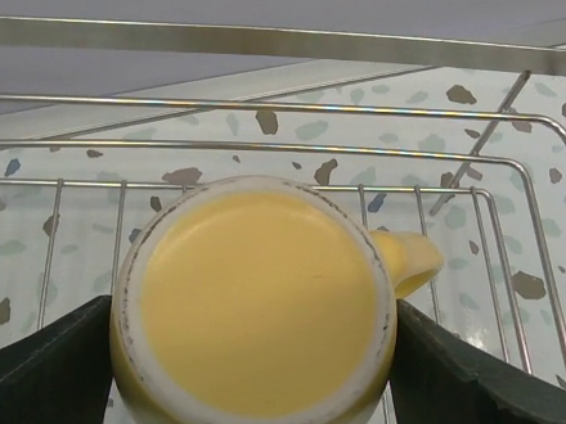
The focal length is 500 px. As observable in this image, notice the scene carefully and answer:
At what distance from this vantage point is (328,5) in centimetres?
29.7

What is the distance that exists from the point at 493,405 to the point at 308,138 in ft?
0.77

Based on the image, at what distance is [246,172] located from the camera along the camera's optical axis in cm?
28.3

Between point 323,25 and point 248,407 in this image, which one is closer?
point 248,407

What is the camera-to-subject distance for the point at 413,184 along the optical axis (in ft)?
0.96

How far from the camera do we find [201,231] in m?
0.11

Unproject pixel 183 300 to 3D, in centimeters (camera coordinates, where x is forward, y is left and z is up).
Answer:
(10.1, 2.0, -1.8)

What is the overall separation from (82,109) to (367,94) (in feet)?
0.56

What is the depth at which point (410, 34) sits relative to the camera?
0.34 m

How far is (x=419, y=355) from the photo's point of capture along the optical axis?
11.3cm

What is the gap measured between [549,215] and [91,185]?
26.2 cm

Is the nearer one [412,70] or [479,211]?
[479,211]

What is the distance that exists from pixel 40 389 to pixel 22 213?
0.613 ft

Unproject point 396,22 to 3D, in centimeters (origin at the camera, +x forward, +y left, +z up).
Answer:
(32.9, -7.4, 12.3)

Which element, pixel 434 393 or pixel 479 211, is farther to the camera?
pixel 479 211

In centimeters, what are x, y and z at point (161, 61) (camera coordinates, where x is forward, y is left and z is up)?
(29.0, 7.0, 8.7)

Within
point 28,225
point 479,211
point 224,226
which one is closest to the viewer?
point 224,226

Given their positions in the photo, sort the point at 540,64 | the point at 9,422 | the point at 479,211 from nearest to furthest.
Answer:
the point at 9,422
the point at 540,64
the point at 479,211

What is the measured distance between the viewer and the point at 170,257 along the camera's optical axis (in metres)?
0.10

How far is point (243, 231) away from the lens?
0.359 feet

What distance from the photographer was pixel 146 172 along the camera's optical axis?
27.6cm

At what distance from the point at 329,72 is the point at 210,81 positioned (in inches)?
2.97

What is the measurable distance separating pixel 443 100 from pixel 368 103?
0.05 m
